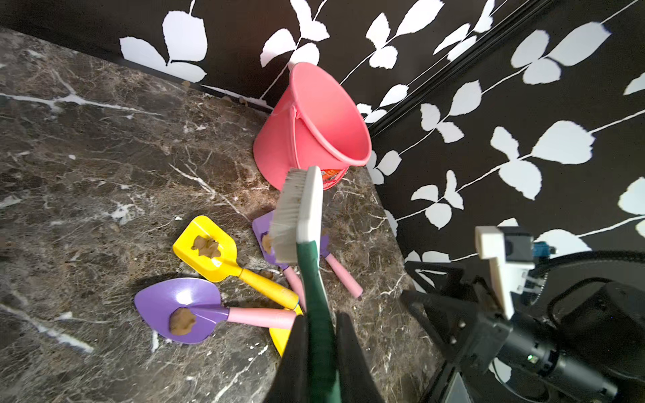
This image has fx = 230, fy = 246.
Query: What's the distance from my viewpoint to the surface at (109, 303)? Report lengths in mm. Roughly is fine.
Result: 249mm
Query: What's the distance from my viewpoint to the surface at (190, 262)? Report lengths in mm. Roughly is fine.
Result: 306mm
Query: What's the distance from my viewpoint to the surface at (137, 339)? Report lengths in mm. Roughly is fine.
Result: 252mm
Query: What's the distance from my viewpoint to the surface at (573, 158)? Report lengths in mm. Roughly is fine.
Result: 545mm
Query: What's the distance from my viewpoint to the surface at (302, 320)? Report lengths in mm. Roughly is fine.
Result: 86mm
